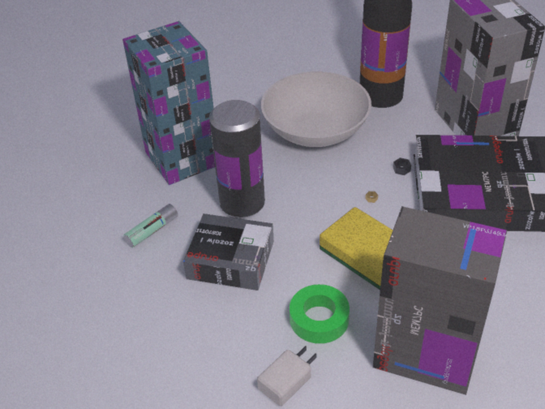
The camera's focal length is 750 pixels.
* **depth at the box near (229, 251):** 790 mm
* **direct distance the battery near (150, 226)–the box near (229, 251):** 107 mm
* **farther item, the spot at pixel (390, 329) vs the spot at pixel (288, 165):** the spot at pixel (288, 165)
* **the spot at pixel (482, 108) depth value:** 884 mm
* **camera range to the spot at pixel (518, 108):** 905 mm
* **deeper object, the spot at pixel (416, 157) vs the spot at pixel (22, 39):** the spot at pixel (22, 39)
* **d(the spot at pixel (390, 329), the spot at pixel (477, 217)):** 221 mm
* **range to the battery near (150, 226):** 841 mm
